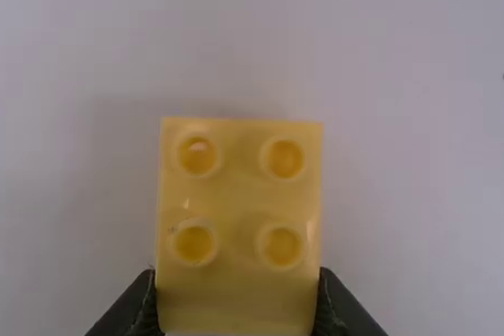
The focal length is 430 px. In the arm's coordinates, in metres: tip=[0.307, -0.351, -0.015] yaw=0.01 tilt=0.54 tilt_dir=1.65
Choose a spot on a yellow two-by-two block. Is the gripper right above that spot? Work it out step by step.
Yellow two-by-two block: at (239, 228)
Spot straight below the gripper: (229, 294)
Error right in the picture ~ 0.003 m
Error up in the picture ~ 0.016 m
Picture right, in the arm's axes = (cos(yaw), sin(yaw)) = (cos(0.01), sin(0.01)) = (1.000, 0.010)
Picture up, in the arm's axes = (-sin(yaw), cos(yaw)) = (-0.010, 1.000)
Move = error right * picture right + error up * picture up = 0.003 * (1.000, 0.010) + 0.016 * (-0.010, 1.000) = (0.003, 0.016) m
Target = tip + move = (0.307, -0.351) + (0.003, 0.016) = (0.310, -0.335) m
Distance to move = sqrt(0.003**2 + 0.016**2) = 0.016 m
Lined up (within 0.02 m)? 0.016 < 0.02, so yes
